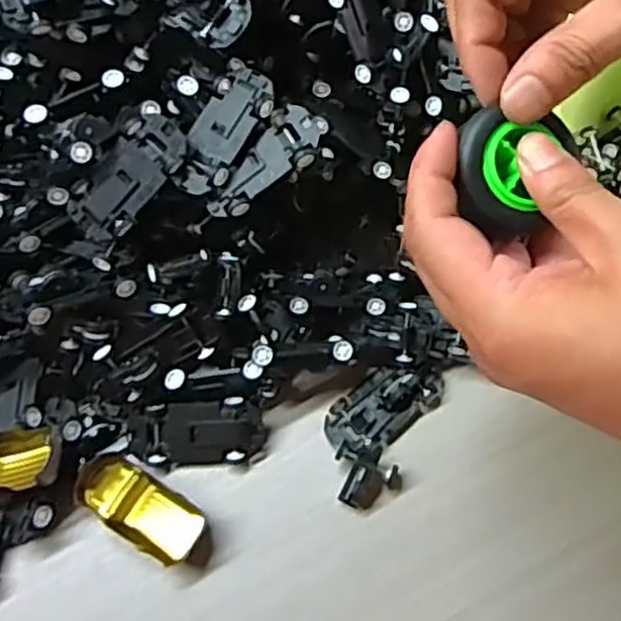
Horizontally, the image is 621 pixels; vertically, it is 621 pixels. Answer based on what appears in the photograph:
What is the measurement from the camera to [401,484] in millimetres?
387

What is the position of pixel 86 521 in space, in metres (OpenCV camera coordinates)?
(-0.106, 0.098, 0.402)

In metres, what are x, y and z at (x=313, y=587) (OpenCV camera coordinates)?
(0.004, 0.126, 0.378)

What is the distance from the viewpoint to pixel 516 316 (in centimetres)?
22.1

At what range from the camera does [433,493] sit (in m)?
0.384

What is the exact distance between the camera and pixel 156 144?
1.161ft

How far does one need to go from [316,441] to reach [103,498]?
104mm

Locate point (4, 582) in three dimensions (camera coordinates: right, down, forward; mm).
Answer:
(-139, 122, 395)

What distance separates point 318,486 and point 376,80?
20.5cm

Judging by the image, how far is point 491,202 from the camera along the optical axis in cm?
25.9

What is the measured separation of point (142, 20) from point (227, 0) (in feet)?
0.165

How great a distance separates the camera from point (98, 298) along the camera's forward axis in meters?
0.372

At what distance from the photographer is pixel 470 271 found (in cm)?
23.0

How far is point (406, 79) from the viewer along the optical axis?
362 millimetres

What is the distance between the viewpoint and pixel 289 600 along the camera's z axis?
377 millimetres

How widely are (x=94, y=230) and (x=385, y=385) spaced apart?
0.161 metres

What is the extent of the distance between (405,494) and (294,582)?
65mm
